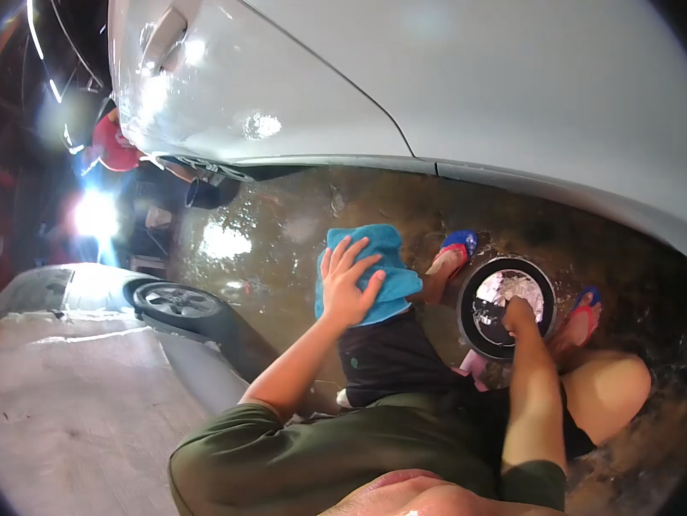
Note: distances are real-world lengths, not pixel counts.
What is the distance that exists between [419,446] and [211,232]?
2.022 meters

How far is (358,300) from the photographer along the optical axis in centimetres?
45.9

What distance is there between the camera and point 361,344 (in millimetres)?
486

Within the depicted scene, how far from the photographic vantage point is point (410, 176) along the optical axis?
39.94 inches

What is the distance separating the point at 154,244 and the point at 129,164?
1.162 metres

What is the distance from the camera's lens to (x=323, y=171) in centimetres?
126.2

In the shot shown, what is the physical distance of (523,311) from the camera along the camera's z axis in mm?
460

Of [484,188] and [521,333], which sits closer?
[521,333]

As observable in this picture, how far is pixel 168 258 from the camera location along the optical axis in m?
2.363

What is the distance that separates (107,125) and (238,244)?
1.299m

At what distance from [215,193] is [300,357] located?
1922 mm

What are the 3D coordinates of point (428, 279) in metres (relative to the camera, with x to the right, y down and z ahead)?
(0.264, 0.067, 0.796)

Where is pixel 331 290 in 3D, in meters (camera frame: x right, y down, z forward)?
(-0.021, 0.059, 0.471)

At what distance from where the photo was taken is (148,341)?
69.3 centimetres

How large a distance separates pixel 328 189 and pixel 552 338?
3.662ft

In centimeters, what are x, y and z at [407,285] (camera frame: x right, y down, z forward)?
(11.7, 4.9, 47.3)

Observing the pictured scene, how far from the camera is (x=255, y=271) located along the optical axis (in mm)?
1495

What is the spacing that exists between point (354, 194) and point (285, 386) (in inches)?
35.28

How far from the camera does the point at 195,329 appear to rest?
3.979 feet
